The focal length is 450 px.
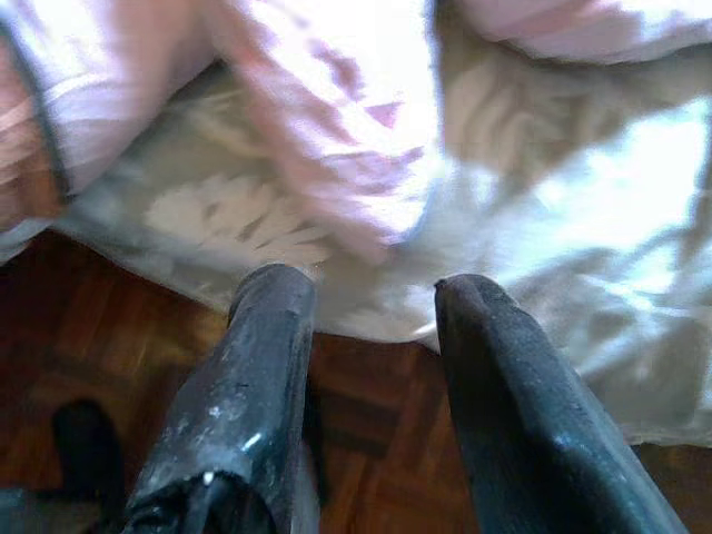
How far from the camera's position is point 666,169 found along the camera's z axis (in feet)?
0.587

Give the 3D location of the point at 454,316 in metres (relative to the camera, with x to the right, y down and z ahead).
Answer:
(0.020, 0.010, 0.086)

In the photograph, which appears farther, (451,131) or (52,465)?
(52,465)

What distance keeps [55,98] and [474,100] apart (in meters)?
0.156

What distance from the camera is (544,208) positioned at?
18.6 centimetres

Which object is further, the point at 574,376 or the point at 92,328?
the point at 92,328

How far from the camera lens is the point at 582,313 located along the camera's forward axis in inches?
7.32

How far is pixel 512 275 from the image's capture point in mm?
190

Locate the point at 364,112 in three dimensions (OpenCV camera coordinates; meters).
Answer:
(0.004, -0.051, 0.149)

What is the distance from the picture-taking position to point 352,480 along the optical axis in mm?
631

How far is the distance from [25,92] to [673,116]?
245mm

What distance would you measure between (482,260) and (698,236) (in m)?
0.086

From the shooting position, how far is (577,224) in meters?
0.185

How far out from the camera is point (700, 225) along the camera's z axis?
0.178 m

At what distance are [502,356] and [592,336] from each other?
144 millimetres

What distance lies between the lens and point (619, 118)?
6.93 inches

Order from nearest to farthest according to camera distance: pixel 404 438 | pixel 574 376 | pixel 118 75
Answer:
pixel 574 376 → pixel 118 75 → pixel 404 438
